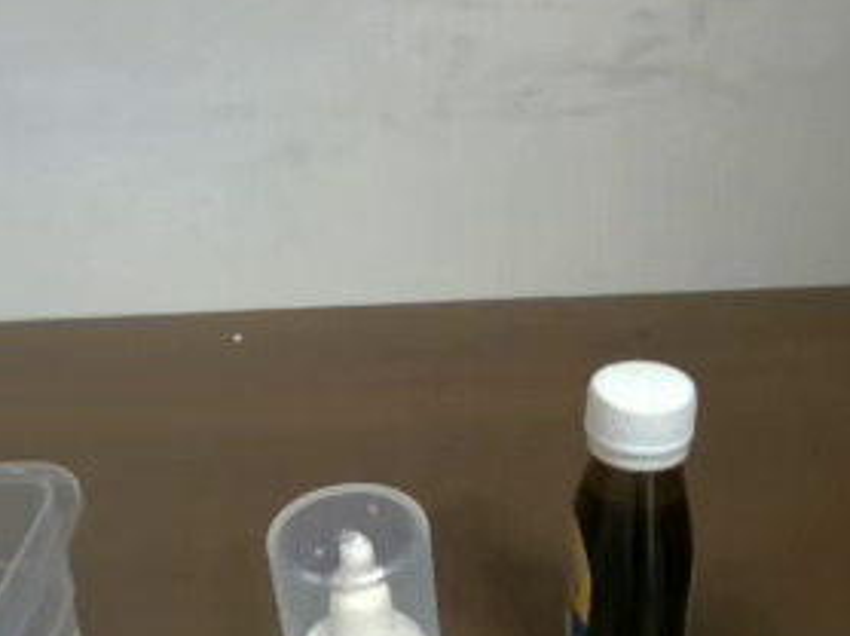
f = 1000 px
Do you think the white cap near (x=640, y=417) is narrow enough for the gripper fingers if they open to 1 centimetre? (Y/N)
N
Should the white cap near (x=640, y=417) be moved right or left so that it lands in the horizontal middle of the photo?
left
